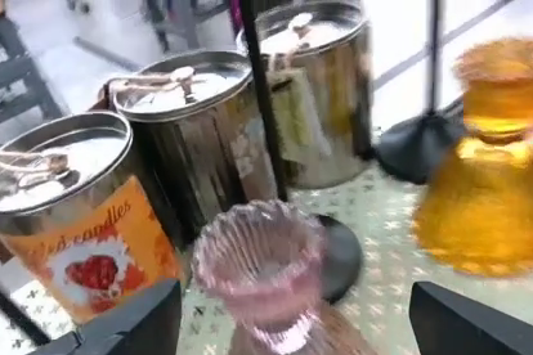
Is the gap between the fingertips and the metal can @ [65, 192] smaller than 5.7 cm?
no
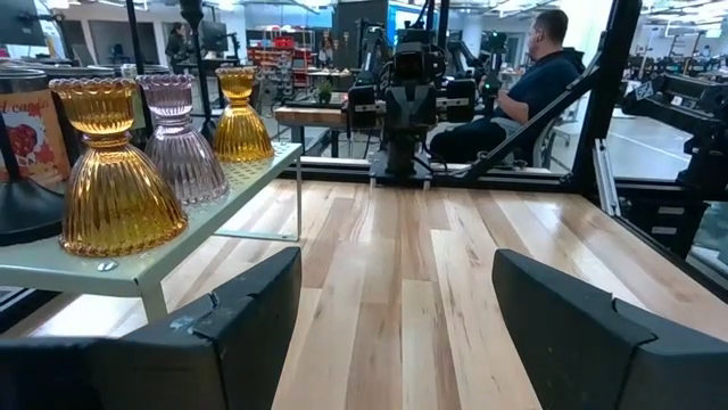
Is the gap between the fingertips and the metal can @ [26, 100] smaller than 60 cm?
yes
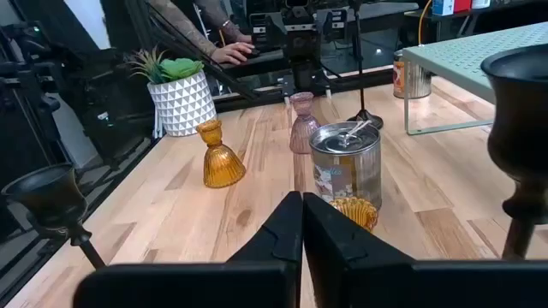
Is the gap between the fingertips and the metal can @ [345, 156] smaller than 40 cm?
yes
